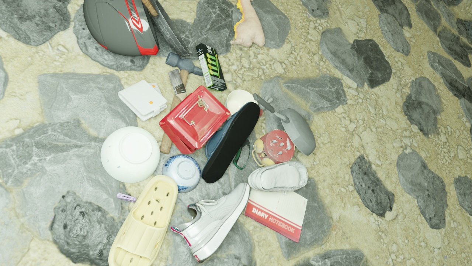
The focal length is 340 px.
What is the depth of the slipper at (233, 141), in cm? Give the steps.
Edges: (252, 102), (202, 177)
Real size parallel to the image plane: about 26.2 cm
Size in pixels = sqrt((252 - 202)^2 + (177 - 102)^2) = 90 px
Depth = focal length * real size / size in pixels = 340 * 26.2 / 90 = 99.0 cm
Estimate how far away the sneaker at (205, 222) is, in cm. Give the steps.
Edges: (248, 183), (192, 254)
Real size parallel to the image plane: about 24.5 cm
Size in pixels = sqrt((248 - 192)^2 + (254 - 183)^2) = 90 px
Depth = focal length * real size / size in pixels = 340 * 24.5 / 90 = 92.6 cm
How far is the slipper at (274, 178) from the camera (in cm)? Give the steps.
Edges: (248, 184), (307, 172)
Real size parallel to the image plane: about 18.7 cm
Size in pixels = sqrt((307 - 248)^2 + (184 - 172)^2) = 60 px
Depth = focal length * real size / size in pixels = 340 * 18.7 / 60 = 106.0 cm
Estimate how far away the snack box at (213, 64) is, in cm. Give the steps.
Edges: (203, 44), (217, 90)
Real size parallel to the image plane: about 15.8 cm
Size in pixels = sqrt((217 - 203)^2 + (90 - 44)^2) = 48 px
Depth = focal length * real size / size in pixels = 340 * 15.8 / 48 = 111.9 cm
